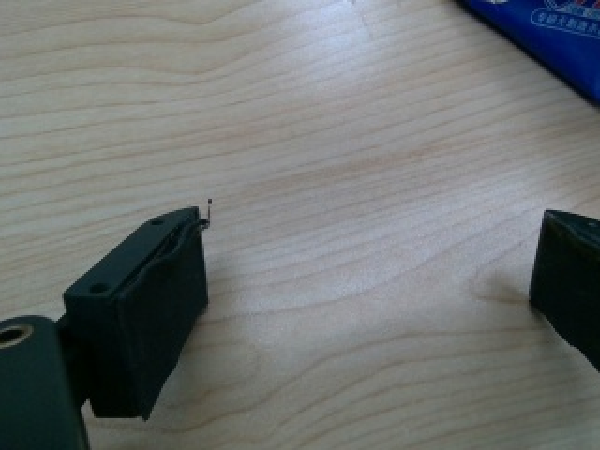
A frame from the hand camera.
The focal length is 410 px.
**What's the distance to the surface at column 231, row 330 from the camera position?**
Approximately 0.101 m.

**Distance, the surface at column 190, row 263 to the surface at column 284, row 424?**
Approximately 0.042 m.

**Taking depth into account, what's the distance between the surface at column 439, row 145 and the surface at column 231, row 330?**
Approximately 0.080 m.

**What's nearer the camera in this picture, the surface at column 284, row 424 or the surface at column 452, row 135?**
The surface at column 284, row 424.

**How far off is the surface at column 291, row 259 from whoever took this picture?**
Approximately 0.108 m.

